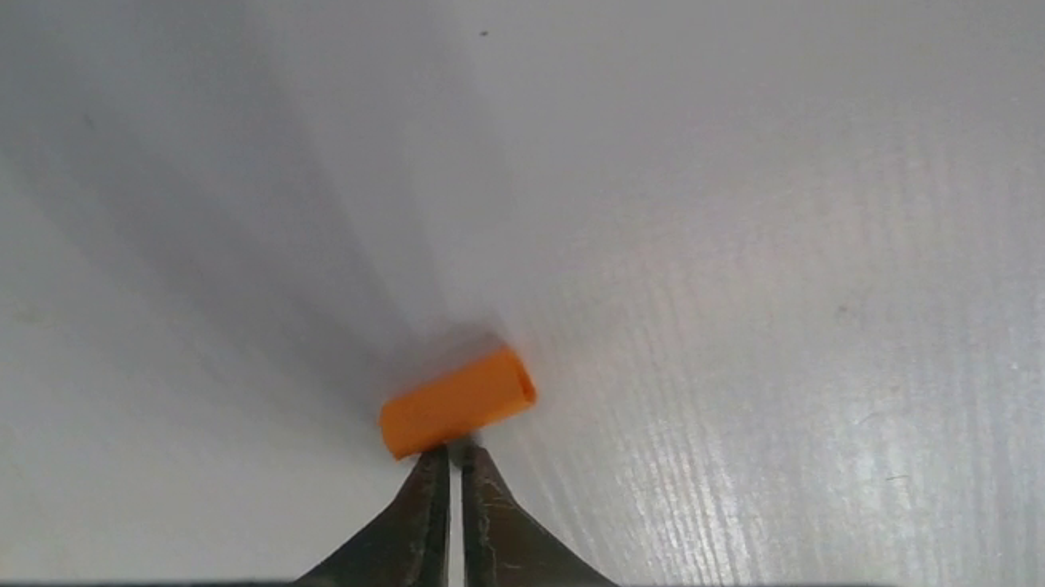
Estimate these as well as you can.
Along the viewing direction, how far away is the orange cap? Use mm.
135
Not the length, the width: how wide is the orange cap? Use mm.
12
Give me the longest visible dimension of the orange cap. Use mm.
32
